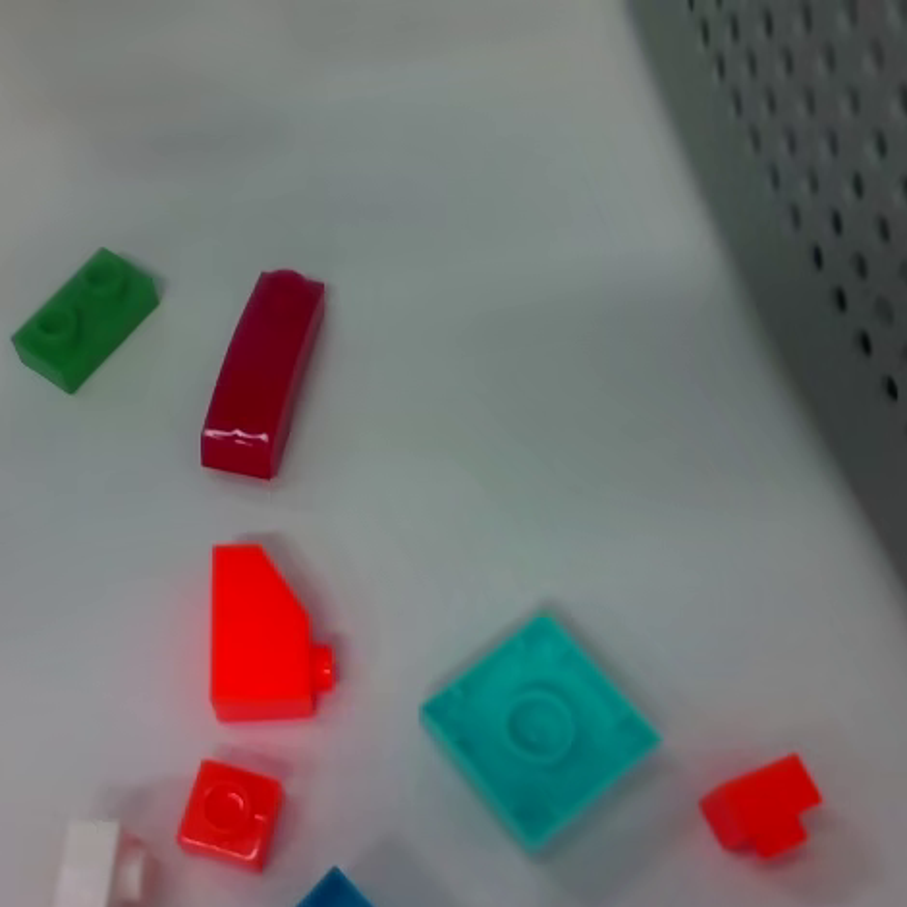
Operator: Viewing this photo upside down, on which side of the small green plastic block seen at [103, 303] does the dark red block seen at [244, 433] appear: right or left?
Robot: Left.
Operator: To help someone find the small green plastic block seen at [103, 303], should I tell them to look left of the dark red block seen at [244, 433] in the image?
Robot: Yes.
